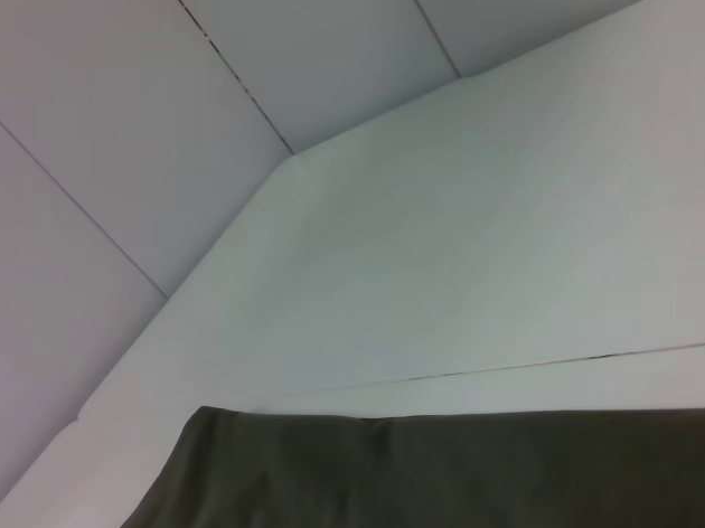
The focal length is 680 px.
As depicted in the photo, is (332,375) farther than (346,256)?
No

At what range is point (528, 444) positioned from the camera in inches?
15.25

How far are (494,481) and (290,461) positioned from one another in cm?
18.6

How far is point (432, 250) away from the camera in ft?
2.113

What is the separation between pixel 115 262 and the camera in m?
1.004

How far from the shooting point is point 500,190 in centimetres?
65.5

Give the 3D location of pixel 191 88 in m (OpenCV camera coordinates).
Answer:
(-0.262, -0.287, 1.121)

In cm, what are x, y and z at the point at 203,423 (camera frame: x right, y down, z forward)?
(-13.7, 14.6, 62.5)

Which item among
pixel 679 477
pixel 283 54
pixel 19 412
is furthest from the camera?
pixel 283 54

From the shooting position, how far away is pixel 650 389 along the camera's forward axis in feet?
1.214

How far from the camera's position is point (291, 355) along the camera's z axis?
0.654m

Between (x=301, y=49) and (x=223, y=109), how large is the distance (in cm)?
18.2

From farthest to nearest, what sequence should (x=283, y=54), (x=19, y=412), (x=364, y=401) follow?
(x=283, y=54) > (x=19, y=412) > (x=364, y=401)

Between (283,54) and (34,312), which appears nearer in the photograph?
(34,312)

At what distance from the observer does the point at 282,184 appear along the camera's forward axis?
45.03 inches

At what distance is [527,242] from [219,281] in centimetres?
52.0

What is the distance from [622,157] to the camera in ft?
1.873

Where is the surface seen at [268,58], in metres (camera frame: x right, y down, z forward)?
(-0.137, -0.335, 1.114)

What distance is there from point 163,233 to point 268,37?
1.149 feet

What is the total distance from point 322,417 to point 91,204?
608 mm

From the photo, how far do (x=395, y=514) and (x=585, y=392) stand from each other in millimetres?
135

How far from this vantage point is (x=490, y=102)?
0.852 meters
